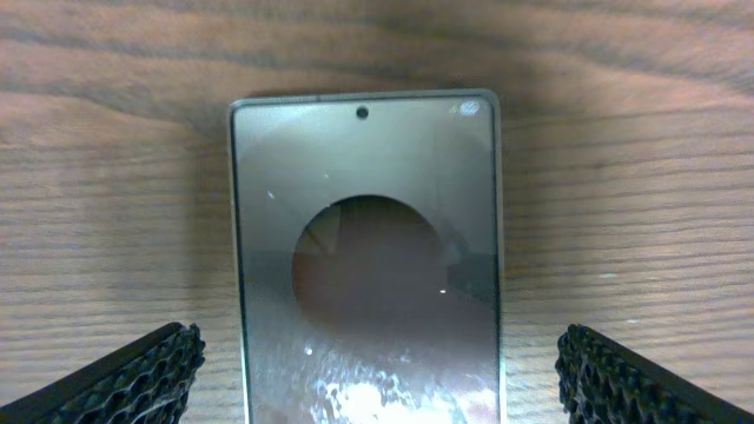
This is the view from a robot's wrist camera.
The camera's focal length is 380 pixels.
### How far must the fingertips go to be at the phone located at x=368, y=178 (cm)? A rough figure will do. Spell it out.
five centimetres

